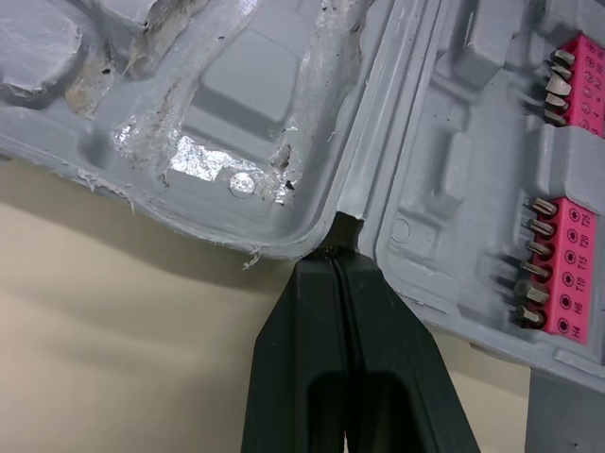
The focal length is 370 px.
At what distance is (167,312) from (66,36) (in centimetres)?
7.6

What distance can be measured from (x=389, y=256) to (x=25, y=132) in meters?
0.09

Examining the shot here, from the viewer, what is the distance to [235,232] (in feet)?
0.30

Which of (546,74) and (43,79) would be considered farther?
(546,74)

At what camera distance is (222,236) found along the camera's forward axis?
0.276ft

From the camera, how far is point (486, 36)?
0.426 feet

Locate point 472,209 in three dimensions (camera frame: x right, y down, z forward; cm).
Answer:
(5.7, -0.5, 12.2)

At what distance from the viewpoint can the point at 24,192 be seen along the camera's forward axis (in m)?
0.10

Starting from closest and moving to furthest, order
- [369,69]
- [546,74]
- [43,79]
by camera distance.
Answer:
[43,79] < [369,69] < [546,74]

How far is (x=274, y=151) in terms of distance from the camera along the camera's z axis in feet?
0.35

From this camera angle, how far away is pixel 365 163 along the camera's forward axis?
9.8 centimetres

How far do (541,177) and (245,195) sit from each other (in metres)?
0.10

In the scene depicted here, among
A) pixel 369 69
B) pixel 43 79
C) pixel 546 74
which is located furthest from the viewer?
pixel 546 74

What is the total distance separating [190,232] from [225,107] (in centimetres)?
4.1

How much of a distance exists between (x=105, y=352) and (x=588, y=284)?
0.487 ft

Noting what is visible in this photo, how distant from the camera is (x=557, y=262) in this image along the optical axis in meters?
0.12

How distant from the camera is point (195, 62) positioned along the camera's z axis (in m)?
0.10

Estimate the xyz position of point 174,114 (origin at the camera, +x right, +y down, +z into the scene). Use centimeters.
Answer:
(-3.4, -3.0, 9.9)

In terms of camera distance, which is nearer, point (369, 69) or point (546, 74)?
point (369, 69)

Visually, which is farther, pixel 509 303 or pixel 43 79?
pixel 509 303

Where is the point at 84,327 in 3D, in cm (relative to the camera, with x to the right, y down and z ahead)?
(-6.0, 2.8, 10.2)

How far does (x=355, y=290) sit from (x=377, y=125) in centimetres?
5.2

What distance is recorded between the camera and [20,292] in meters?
0.10
